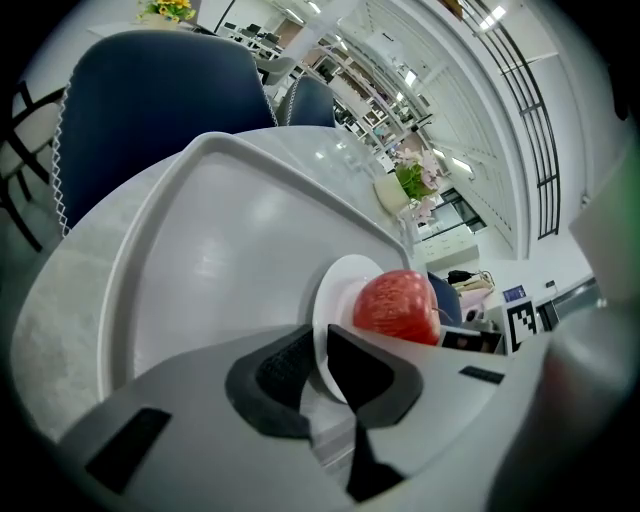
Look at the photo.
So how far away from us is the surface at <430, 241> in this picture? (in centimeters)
367.9

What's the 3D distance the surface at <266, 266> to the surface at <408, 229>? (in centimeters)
64.1

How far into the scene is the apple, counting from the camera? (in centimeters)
10.8

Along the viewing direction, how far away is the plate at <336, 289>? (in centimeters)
13.5

